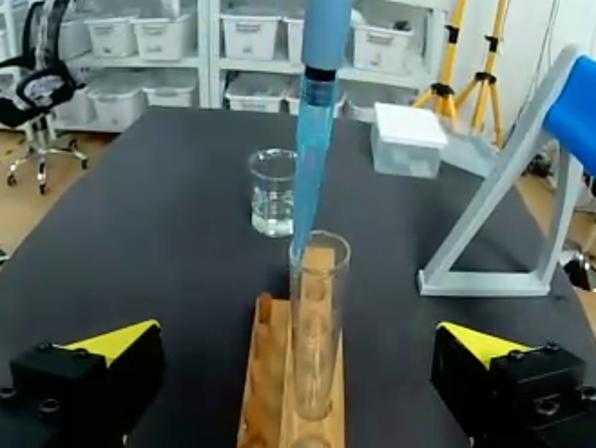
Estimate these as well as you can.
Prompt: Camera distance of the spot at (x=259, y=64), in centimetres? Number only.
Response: 177.4

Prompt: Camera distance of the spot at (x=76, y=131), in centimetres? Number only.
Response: 222.2

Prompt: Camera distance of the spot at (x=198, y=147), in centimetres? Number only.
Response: 59.6

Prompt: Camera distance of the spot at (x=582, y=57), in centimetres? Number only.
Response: 21.3

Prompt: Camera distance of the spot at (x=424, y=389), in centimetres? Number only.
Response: 29.6

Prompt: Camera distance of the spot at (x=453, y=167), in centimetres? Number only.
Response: 59.6

